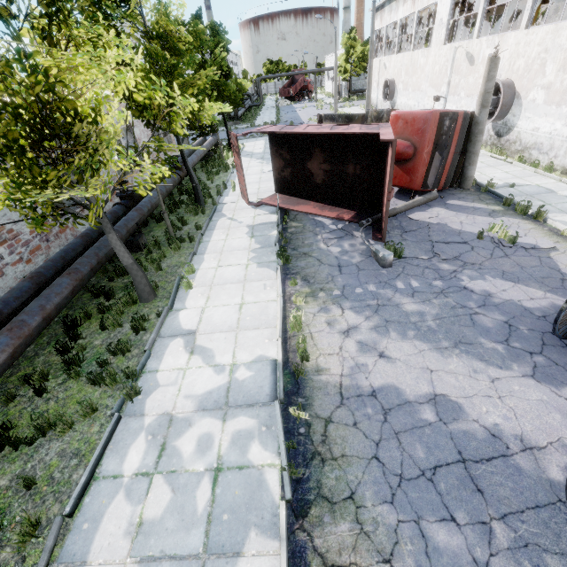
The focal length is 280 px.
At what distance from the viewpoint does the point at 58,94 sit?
12.0ft

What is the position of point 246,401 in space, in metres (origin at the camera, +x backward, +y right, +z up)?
(-5.25, -0.68, -2.19)

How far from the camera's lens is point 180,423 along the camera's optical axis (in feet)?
16.7

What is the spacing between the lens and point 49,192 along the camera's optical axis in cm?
442

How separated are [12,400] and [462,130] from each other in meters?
15.9

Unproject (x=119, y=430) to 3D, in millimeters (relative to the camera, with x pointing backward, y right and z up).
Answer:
(-5105, -2960, -2640)

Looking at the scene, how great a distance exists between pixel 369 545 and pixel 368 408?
1816 mm

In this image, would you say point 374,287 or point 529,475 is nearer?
point 529,475

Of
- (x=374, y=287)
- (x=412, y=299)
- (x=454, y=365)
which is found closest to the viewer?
(x=454, y=365)

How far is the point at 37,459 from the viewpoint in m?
4.84

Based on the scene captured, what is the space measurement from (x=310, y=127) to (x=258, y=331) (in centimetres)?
854

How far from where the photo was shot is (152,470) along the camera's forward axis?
177 inches

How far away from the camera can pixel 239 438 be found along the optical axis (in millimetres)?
4762

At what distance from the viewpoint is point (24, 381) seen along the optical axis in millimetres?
6023

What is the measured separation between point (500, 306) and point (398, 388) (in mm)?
3485

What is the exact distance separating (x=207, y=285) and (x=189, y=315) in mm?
1368

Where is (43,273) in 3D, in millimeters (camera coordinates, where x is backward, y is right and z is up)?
(-7695, -6505, 277)

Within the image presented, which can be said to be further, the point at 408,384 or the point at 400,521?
the point at 408,384

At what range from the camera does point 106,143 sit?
381cm

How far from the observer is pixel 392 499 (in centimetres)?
387

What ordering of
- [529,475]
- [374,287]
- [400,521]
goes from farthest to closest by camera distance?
[374,287], [529,475], [400,521]

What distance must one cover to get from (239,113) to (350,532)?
47.4 m

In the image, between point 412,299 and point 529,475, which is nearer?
point 529,475
